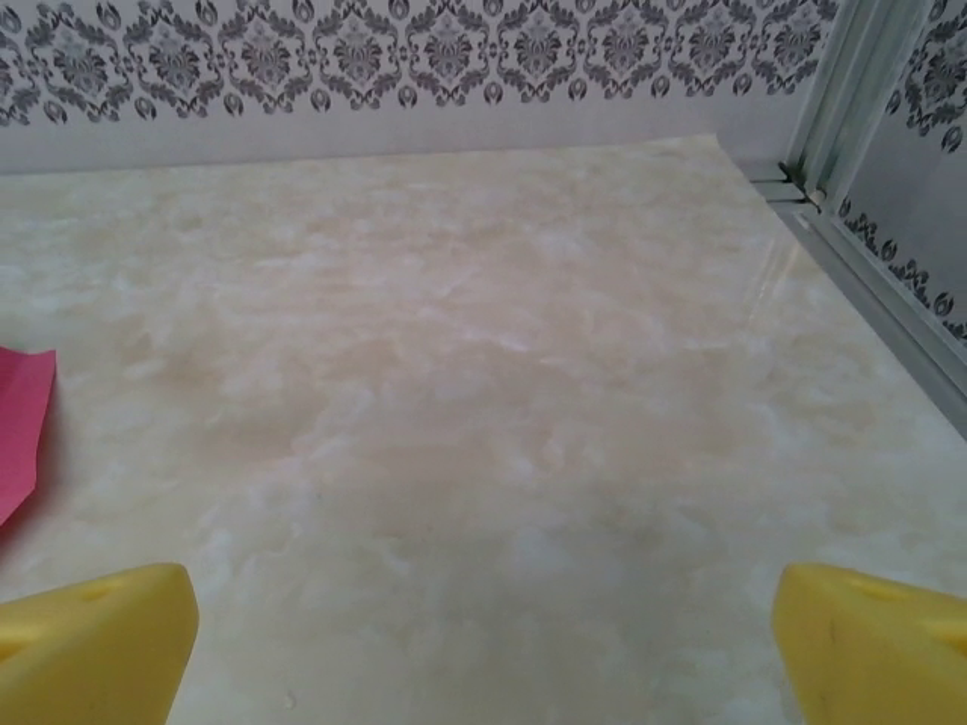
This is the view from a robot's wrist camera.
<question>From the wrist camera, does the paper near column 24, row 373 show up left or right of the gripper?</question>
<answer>Left.</answer>
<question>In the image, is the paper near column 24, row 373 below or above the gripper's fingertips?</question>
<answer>Above.</answer>
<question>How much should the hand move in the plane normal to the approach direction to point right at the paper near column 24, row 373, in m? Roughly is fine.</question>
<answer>Left 0.21 m, down 0.05 m.</answer>
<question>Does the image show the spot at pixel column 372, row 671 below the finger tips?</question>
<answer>Yes.</answer>
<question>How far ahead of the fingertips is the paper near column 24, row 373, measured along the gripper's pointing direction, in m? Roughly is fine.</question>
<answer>Around 0.18 m.</answer>
